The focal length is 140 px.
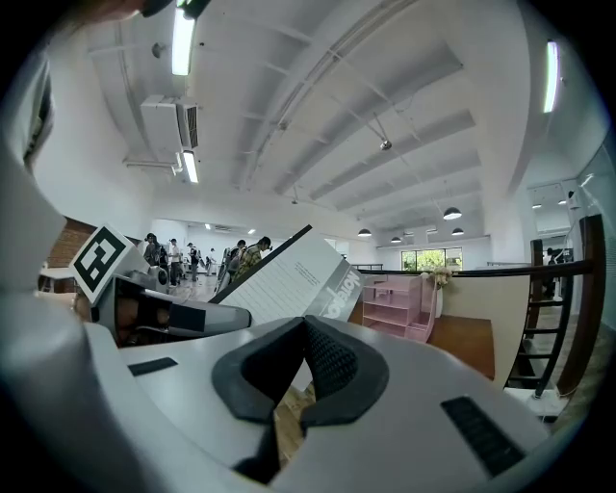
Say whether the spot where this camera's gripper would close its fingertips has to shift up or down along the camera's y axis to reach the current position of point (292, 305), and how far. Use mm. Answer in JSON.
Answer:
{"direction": "down", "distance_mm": 27}

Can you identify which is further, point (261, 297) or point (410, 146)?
point (410, 146)

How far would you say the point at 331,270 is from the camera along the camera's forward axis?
0.232 metres

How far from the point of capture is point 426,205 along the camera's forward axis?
4.598m

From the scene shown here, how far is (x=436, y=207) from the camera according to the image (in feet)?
14.807

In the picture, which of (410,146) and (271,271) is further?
(410,146)

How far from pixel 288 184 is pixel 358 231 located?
367.3 cm

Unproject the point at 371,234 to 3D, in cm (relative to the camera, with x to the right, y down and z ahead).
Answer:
(253.8, -36.7, 547.0)

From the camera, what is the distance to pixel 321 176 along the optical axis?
4.367 metres

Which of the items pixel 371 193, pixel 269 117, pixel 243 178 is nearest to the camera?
pixel 269 117

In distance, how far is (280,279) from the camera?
193 millimetres

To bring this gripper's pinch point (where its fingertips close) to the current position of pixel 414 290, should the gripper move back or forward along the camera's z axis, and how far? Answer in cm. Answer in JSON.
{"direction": "forward", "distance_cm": 49.5}

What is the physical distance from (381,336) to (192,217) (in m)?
5.372

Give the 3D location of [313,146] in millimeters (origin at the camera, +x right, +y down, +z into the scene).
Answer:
(153, -2303, 3085)

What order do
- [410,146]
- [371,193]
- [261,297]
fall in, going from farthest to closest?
1. [371,193]
2. [410,146]
3. [261,297]

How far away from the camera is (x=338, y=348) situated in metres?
0.067

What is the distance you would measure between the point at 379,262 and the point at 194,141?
7276mm

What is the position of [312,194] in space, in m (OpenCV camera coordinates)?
(0.211, -1.914, 5.426)

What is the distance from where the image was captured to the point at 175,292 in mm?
3398

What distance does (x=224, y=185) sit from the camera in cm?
430.3

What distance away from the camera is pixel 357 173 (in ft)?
12.903

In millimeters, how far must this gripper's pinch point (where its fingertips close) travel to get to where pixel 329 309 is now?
103

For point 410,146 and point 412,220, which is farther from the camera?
point 412,220

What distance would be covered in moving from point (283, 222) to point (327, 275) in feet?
16.968

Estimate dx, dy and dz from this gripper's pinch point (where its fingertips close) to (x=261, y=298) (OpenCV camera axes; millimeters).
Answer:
(-49, 13, 61)

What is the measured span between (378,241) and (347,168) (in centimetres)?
385.5

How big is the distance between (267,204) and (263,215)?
16.18 inches
